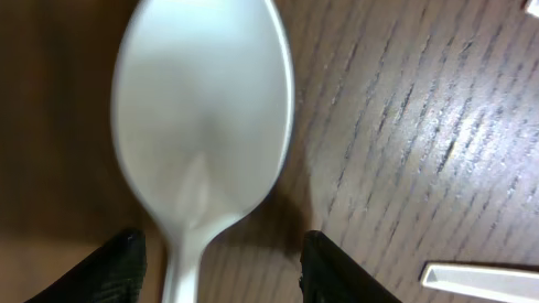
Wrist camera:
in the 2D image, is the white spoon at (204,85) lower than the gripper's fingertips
no

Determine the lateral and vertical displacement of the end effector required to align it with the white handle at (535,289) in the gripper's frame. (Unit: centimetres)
right 8.8, down 1.2

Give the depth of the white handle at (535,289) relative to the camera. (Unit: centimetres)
10.0

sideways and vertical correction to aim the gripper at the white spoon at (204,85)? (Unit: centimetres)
left 0.4, up 4.6

